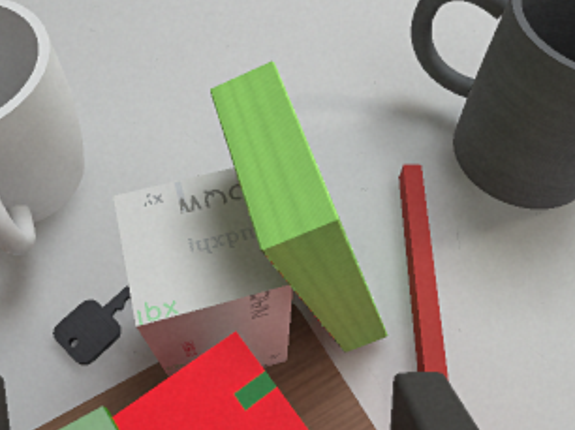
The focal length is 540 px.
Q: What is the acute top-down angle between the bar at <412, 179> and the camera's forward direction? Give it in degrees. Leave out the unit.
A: 1
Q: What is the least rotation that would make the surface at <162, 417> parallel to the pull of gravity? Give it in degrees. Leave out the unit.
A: 90
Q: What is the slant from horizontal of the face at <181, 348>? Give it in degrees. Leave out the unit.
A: 90
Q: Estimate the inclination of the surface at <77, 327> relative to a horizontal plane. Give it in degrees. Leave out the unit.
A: 1
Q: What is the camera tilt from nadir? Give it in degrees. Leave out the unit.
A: 31
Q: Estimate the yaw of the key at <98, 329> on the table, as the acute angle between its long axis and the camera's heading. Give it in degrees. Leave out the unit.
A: 39
